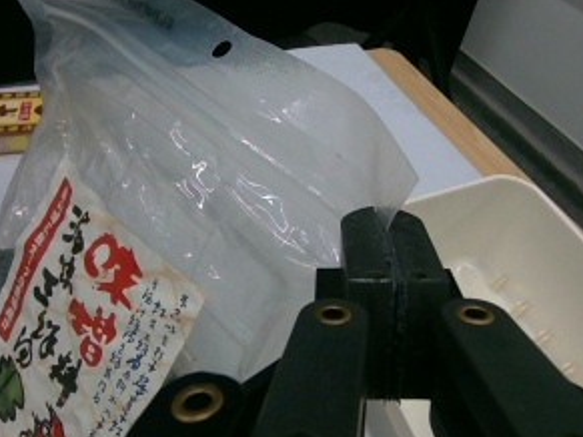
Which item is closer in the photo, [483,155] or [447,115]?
[483,155]

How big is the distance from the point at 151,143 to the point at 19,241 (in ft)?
0.256

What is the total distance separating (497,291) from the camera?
321 mm

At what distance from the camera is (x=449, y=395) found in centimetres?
6.9

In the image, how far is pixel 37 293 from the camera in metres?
0.194

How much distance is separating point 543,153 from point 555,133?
75 mm

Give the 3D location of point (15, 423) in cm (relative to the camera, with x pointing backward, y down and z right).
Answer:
(-19.4, 8.5, -11.4)

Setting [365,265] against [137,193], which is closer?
[365,265]

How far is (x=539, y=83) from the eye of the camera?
54.76 inches

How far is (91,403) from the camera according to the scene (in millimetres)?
172

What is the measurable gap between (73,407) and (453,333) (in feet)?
0.543

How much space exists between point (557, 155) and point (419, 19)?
657mm

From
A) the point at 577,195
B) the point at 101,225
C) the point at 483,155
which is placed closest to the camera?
the point at 101,225

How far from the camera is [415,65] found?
5.085ft

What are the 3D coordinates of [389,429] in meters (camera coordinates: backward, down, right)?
(-0.262, 0.130, 0.061)

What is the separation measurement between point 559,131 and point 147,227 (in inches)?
61.42

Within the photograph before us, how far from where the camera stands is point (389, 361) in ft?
0.262

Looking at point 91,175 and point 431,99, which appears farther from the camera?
point 431,99

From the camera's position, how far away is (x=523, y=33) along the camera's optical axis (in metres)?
1.386

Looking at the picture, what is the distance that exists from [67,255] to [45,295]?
0.071 feet

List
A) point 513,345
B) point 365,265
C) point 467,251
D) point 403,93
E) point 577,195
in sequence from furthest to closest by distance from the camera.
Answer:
point 577,195
point 403,93
point 467,251
point 365,265
point 513,345

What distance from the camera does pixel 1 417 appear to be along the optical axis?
0.199 metres

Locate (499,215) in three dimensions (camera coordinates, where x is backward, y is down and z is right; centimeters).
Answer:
(-29.7, -0.2, 15.0)
